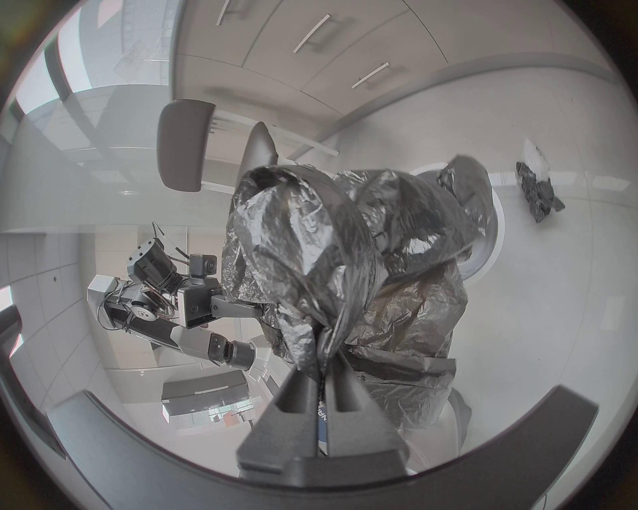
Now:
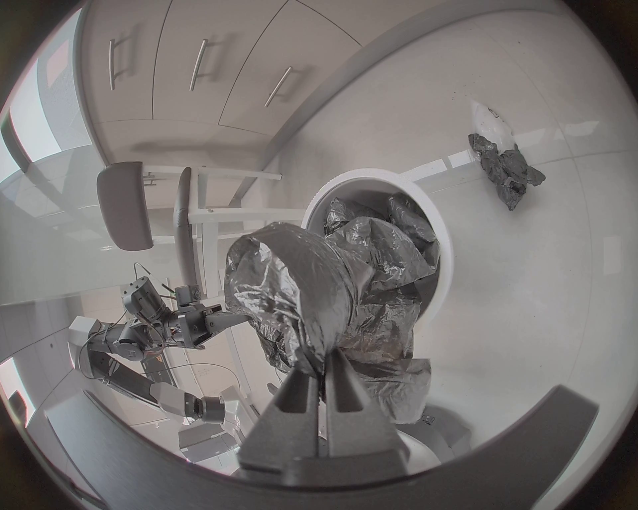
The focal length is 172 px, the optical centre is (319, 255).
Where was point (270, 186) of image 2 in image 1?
[324, 160]
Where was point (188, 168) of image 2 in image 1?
[261, 123]
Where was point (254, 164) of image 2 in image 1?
[314, 135]
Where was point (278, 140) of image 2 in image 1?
[345, 120]
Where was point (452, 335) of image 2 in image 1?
[473, 318]
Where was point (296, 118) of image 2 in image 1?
[369, 105]
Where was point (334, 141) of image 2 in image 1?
[401, 134]
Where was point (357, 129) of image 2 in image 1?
[425, 130]
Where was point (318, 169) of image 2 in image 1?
[381, 155]
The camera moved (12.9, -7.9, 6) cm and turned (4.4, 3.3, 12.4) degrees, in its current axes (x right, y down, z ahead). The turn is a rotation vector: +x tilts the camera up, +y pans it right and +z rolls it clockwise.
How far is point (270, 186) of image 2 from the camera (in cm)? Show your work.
In image 1: (324, 160)
Lens distortion: too large to triangulate
Estimated depth ≈ 87.0 cm
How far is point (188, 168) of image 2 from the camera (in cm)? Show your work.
In image 1: (261, 123)
Lens distortion: too large to triangulate
Estimated depth ≈ 47.1 cm
